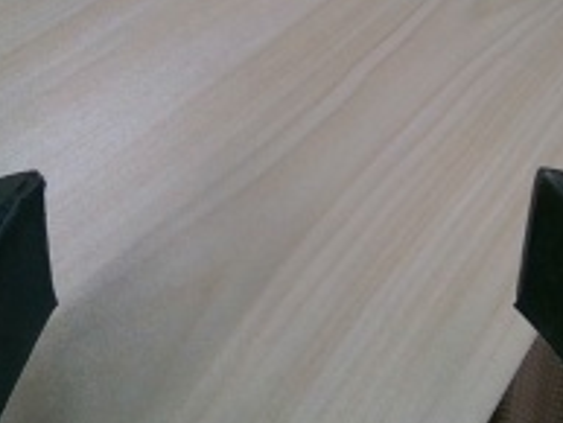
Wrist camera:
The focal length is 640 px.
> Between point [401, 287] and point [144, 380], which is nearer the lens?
The closer one is point [144, 380].
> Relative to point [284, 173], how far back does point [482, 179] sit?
by 1.0 inches
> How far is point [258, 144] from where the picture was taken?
Depth: 6.6 inches.
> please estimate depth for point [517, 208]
Around 7.7 inches.
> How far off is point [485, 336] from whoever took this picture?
The depth is 6.8 inches.
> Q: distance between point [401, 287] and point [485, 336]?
About 1.0 inches apart.
